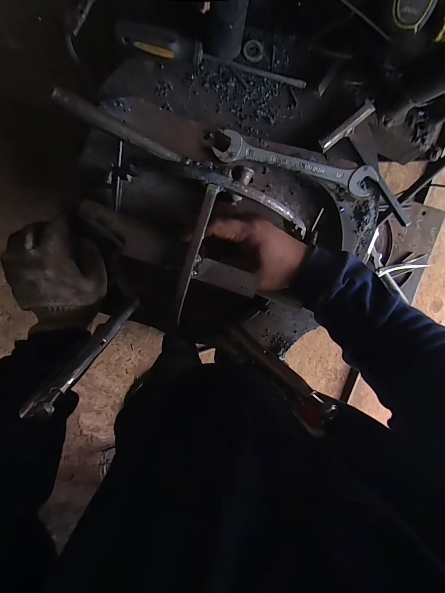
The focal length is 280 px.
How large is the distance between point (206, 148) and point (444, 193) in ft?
4.198

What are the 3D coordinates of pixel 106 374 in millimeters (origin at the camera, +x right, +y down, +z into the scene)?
(-509, 340, 1249)

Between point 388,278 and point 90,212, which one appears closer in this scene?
point 90,212

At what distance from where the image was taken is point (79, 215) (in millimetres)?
327

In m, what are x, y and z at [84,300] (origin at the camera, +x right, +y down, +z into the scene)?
(-0.159, 0.004, 0.327)

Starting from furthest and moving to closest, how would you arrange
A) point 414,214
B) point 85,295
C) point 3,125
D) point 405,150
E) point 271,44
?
point 3,125 → point 414,214 → point 405,150 → point 271,44 → point 85,295

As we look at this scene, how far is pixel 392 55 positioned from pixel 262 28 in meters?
0.187

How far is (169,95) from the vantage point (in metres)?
0.384

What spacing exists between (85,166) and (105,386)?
1110 mm

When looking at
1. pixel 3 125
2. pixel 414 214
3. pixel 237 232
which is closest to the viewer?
pixel 237 232

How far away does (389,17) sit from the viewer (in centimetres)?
32.8

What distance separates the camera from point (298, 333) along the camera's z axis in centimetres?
40.1

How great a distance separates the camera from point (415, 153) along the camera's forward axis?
437mm

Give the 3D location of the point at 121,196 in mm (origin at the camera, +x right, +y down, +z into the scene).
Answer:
(-128, -127, 362)

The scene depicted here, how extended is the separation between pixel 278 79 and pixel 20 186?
3.855 feet

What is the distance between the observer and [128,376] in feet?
4.138

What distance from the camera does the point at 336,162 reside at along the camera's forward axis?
38.4 cm

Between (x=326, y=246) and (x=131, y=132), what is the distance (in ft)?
0.911

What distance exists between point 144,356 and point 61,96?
3.493 feet

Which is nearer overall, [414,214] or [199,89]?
[199,89]

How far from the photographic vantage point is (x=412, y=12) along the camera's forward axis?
0.325 meters

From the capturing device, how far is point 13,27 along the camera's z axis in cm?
100.9

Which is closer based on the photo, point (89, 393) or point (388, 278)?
point (388, 278)
